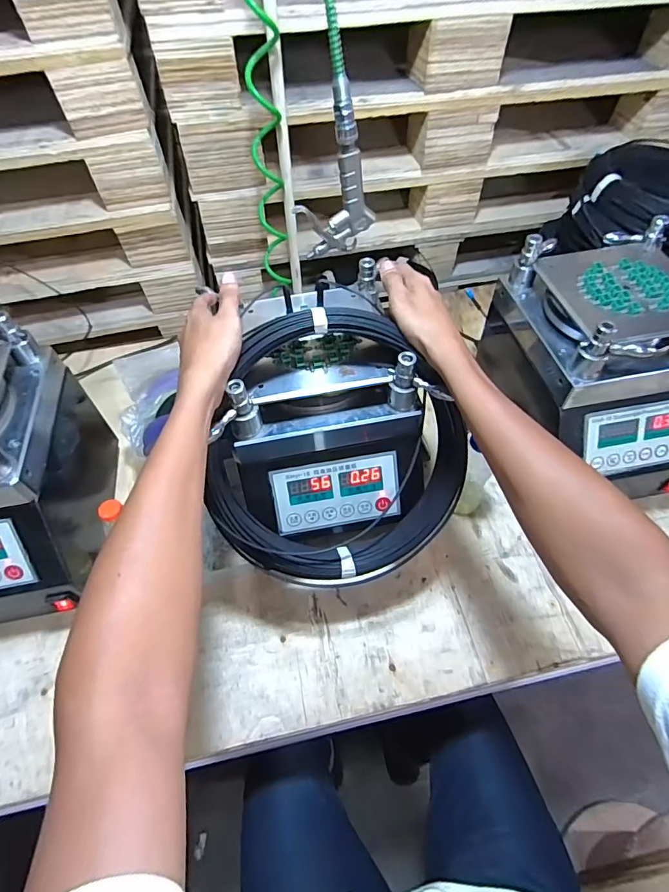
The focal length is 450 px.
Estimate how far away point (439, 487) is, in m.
0.470
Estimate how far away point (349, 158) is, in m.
0.503
